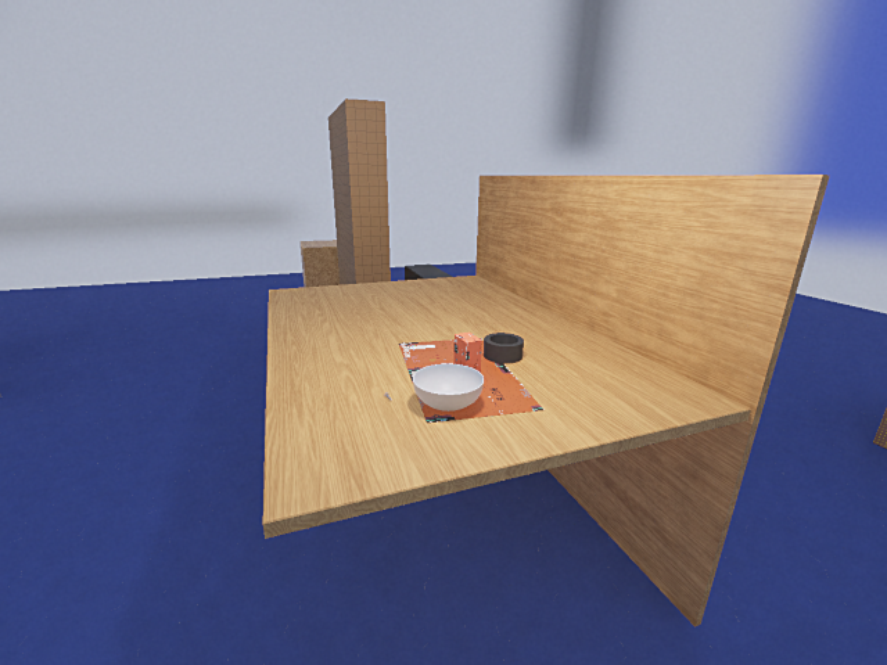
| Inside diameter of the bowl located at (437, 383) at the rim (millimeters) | 145 millimetres |
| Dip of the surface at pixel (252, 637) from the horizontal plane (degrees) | 0° |
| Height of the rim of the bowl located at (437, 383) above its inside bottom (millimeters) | 51 millimetres |
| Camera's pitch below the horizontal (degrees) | 20° |
